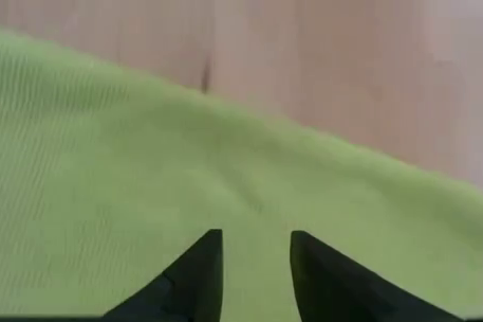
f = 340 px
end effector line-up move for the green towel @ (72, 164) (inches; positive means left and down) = +3.1, -0.6
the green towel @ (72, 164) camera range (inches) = 5.8
